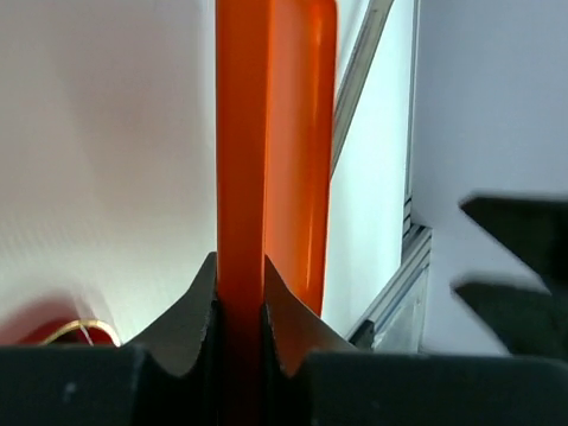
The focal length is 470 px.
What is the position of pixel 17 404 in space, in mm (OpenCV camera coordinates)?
(-18, 13, 31)

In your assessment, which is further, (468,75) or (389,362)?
(468,75)

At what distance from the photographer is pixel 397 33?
489 mm

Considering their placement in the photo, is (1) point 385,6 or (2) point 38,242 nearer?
(2) point 38,242

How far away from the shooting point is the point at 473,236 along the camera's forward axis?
0.740 metres

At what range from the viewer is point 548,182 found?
0.628m

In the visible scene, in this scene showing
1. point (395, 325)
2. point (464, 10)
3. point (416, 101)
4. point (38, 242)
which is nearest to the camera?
point (38, 242)

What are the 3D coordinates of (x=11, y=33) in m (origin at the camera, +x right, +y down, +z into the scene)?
(-0.116, -0.076, 0.187)

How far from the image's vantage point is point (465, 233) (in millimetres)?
745

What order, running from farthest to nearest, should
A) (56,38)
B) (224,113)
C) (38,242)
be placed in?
(38,242)
(56,38)
(224,113)

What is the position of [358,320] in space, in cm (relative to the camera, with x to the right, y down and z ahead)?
(9.7, 14.2, 62.4)

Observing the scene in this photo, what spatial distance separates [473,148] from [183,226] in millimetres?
496

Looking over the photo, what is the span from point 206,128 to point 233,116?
21.2 cm

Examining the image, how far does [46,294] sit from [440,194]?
2.035 feet

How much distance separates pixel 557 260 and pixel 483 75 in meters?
0.423

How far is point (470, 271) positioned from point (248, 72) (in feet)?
2.500

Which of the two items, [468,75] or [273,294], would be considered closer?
[273,294]

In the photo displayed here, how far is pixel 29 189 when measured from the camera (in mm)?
211

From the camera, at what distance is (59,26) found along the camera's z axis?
203mm

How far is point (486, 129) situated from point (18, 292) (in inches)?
23.55

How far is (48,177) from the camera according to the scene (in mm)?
218

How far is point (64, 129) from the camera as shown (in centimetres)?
21.8

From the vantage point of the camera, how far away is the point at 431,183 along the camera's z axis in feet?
2.400
